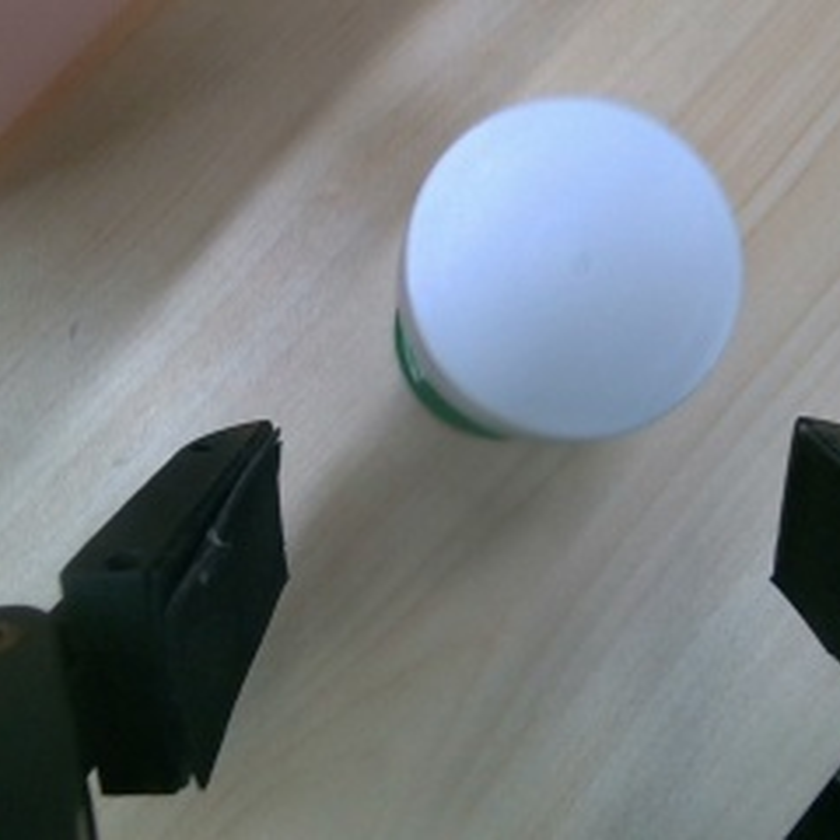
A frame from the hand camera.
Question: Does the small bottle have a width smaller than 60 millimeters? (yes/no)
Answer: yes

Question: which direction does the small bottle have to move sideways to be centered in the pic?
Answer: left

